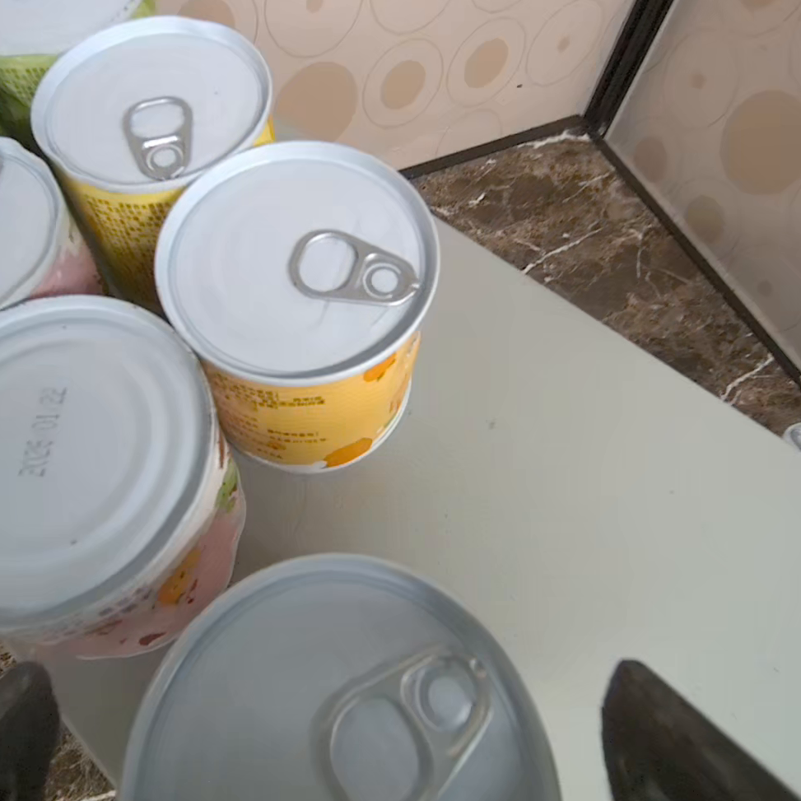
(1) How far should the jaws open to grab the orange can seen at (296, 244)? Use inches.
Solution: 2.7 in
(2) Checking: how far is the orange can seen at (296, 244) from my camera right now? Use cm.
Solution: 15.0 cm
